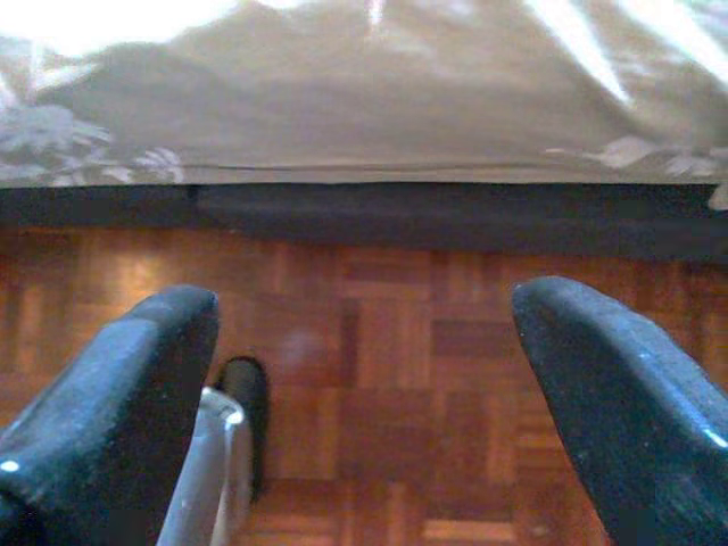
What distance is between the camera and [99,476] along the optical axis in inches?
2.20

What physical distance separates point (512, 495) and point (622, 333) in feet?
2.356

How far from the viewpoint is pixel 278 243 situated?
2.254 feet

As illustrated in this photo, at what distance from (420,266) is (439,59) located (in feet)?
1.395

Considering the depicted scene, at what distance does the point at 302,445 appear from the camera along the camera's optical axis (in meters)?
0.667

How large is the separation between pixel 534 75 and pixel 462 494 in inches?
23.57

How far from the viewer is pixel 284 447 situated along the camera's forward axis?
0.665 meters

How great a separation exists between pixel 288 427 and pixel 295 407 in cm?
3.0

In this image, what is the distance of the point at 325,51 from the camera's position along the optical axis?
28.8 cm

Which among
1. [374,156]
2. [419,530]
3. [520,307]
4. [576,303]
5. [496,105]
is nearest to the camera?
[576,303]

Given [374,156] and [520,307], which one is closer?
[520,307]

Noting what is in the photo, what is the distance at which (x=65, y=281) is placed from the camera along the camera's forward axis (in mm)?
677

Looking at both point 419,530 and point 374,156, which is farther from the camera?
point 419,530

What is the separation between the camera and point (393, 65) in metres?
0.295

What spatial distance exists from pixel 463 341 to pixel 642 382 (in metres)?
0.644

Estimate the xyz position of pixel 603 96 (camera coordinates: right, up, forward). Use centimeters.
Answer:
(16.6, 11.7, 30.7)

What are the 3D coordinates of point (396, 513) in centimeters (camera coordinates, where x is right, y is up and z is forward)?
(5.3, -36.3, 66.7)

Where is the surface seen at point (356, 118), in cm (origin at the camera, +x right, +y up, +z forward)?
(-0.3, 11.1, 34.1)

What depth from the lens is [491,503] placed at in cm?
67.4

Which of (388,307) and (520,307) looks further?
(388,307)

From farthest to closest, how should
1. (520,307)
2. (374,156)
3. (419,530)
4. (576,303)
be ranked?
(419,530) → (374,156) → (520,307) → (576,303)

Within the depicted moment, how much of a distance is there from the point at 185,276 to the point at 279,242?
0.149 meters

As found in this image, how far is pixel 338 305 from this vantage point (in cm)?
68.6
